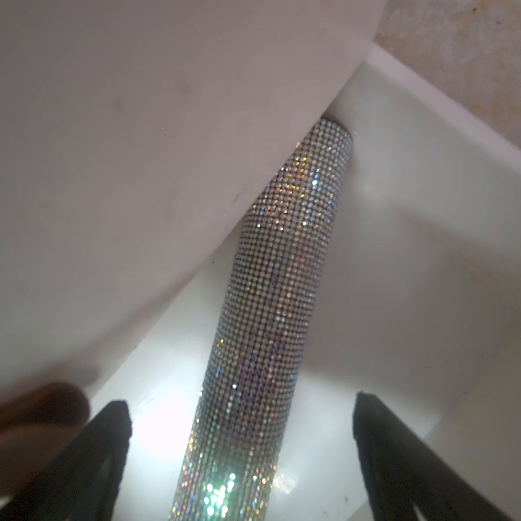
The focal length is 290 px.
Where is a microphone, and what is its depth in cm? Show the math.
Position in the image: (271, 315)
Edge pixels: (221, 312), (306, 333)
Size in pixels = √((306 - 221)² + (333 - 312)²) = 88 px
Actual size ≈ 3.8 cm
Depth = focal length × actual size / size in pixels = 290 × 3.8 / 88 = 12.5 cm
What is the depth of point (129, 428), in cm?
9.8
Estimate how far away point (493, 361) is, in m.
0.140
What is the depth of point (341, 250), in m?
0.157
